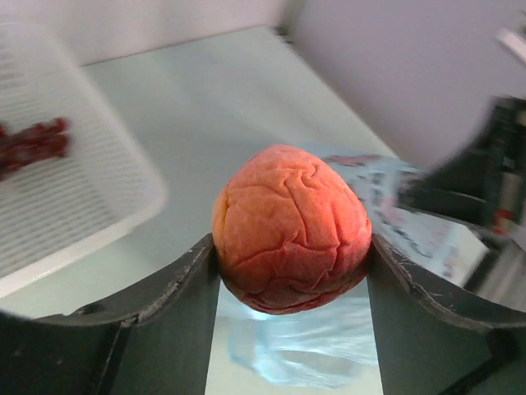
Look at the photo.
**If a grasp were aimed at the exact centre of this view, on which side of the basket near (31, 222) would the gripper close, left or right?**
right

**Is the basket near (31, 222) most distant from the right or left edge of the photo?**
right

